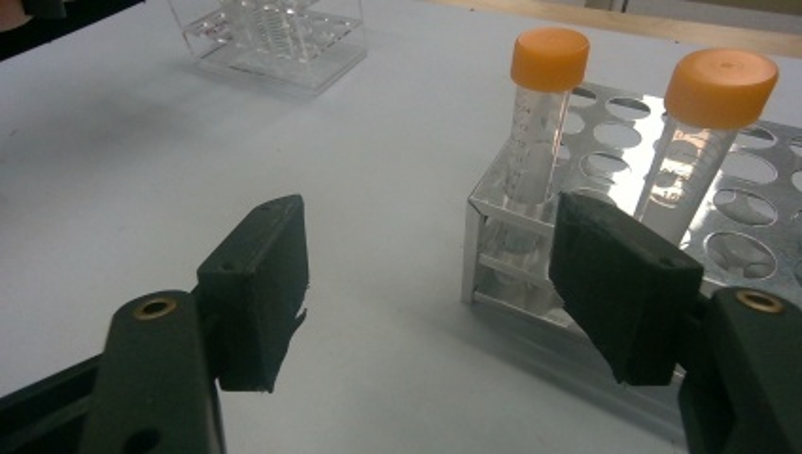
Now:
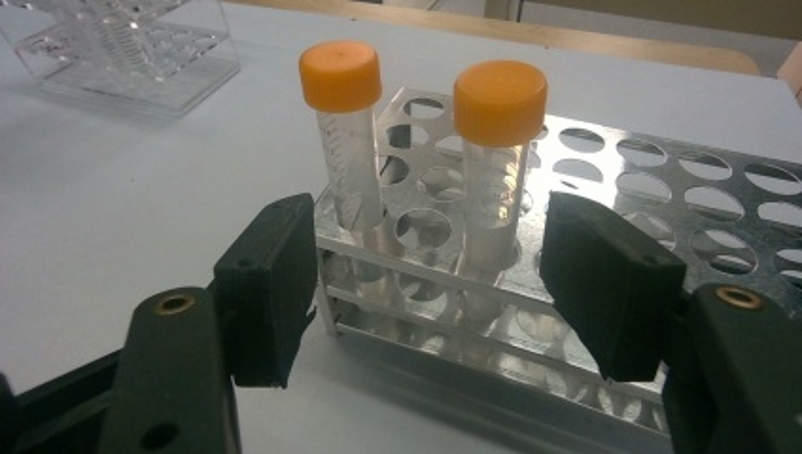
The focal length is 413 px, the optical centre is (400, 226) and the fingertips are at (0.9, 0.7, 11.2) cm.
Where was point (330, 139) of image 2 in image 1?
[522, 115]
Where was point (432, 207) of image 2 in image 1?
[597, 188]
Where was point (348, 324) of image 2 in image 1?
[486, 294]
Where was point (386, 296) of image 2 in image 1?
[537, 268]
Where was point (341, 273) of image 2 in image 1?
[495, 243]
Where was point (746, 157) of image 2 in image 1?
out of view
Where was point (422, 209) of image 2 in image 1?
[589, 189]
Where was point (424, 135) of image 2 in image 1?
[581, 122]
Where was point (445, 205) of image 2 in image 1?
[607, 187]
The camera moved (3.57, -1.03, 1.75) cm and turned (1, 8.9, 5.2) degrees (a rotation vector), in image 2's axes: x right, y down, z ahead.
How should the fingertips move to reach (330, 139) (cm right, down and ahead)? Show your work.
In image 1: (522, 115)
Lens distortion: small
Without the rotation = (522, 115) rotated by (-1, -8.9, -5.2) degrees = (445, 119)
Disparity in x = 445 - 330 = 115 px
Pixels from centre = 445 - 400 = 45 px
Depth = (focal length · move right - pixels from centre · move ahead) / disparity = (413 · 3.57 - 45 · 1.75) / 115 = (1474.41 - 78.75) / 115 = 1395.66 / 115 = 12.1 cm
Right of the camera = (x - centre x) · depth / focal length = (330 - 400) · 12.1 / 413 = -2.1 cm
Down from the camera = (y - centre y) · depth / focal length = (139 - 226) · 12.1 / 413 = -2.5 cm
From the fingertips = (right, down, depth) - fingertips = (-2.1, -2.5, 12.1) - (0.9, 0.7, 11.2) = (-3.0, -3.2, 0.9) cm
Between the fingers? no
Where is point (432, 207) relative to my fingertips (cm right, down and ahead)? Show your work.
In image 1: (597, 188)
Lens distortion: small
Without the rotation = (597, 188) rotated by (-1, -8.9, -5.2) degrees = (519, 183)
Disparity in x = 519 - 432 = 87 px
Pixels from centre = 519 - 400 = 119 px
Depth = (focal length · move right - pixels from centre · move ahead) / disparity = (413 · 3.57 - 119 · 1.75) / 87 = (1474.41 - 208.25) / 87 = 1266.16 / 87 = 14.6 cm
Right of the camera = (x - centre x) · depth / focal length = (432 - 400) · 14.6 / 413 = 1.1 cm
Down from the camera = (y - centre y) · depth / focal length = (207 - 226) · 14.6 / 413 = -0.7 cm
From the fingertips = (right, down, depth) - fingertips = (1.1, -0.7, 14.6) - (0.9, 0.7, 11.2) = (0.2, -1.4, 3.4) cm
Between the fingers? no
